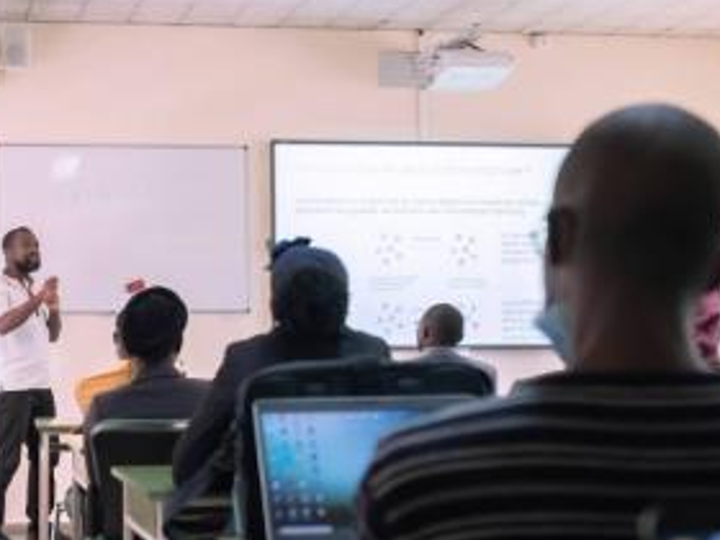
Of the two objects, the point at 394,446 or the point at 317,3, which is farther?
the point at 317,3

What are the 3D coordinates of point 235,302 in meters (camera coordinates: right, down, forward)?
(-0.73, 0.19, 7.44)

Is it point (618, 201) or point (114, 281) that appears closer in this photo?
point (618, 201)

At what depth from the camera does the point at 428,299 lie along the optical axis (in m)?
7.69

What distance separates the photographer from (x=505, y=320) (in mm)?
7847

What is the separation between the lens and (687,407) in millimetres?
1210

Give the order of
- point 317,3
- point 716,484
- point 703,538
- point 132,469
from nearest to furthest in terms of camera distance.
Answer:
point 703,538 → point 716,484 → point 132,469 → point 317,3

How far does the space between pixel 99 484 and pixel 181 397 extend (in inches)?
13.6

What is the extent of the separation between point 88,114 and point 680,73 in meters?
3.64

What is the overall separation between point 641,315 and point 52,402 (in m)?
5.53

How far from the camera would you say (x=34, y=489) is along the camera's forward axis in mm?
6630

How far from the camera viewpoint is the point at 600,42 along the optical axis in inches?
320

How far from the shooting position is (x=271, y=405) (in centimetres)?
213

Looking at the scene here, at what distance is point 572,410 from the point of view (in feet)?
3.91

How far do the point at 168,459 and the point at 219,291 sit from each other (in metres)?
3.89

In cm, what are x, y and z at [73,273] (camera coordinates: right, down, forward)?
(-162, 2, 717)

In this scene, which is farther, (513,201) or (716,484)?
(513,201)

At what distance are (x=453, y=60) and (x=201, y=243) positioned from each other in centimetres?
172

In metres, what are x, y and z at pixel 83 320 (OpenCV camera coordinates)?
(-1.58, 0.29, 7.22)

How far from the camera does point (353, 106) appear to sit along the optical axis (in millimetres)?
7643

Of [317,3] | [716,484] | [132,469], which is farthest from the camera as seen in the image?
[317,3]

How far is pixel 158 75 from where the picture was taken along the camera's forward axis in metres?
7.33

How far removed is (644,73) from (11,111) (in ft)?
12.6
